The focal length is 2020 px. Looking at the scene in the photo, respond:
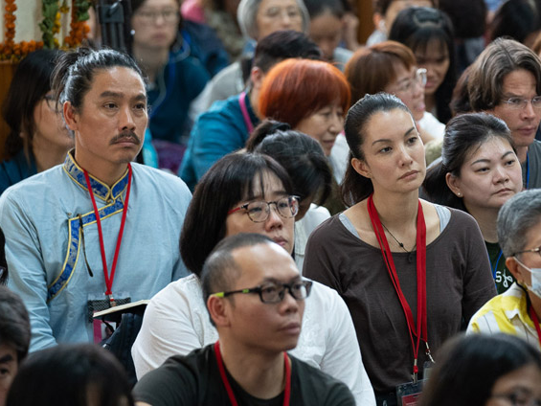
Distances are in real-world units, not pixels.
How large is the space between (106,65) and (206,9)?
7304mm

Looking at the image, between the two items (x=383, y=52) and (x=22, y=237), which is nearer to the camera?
(x=22, y=237)

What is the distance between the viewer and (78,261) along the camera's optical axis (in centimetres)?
740

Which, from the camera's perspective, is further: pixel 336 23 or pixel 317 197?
pixel 336 23

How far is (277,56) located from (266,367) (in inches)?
215

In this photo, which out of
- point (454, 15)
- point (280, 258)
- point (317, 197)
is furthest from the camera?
point (454, 15)

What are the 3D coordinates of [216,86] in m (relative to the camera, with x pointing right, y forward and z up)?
(-0.33, 12.46, 0.72)

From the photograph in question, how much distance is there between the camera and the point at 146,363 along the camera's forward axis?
6.17 meters

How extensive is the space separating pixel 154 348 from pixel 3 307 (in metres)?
0.91

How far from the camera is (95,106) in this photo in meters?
7.56

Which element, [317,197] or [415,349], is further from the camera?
[317,197]

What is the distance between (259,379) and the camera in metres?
5.33

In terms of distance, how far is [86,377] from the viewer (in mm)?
4412

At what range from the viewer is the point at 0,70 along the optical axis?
30.1 feet

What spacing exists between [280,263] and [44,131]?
12.0 feet

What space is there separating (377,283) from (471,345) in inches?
97.9

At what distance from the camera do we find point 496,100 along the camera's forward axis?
28.6 feet

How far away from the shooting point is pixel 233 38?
1481 centimetres

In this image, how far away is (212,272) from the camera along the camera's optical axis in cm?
547

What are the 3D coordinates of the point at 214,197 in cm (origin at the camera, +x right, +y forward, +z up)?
(-18, 658, 2)

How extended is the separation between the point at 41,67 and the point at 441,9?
4.62 metres

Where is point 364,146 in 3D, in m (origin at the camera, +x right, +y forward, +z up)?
(0.35, 7.46, 0.21)

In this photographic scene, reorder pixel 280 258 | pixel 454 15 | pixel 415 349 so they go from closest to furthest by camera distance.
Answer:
pixel 280 258, pixel 415 349, pixel 454 15
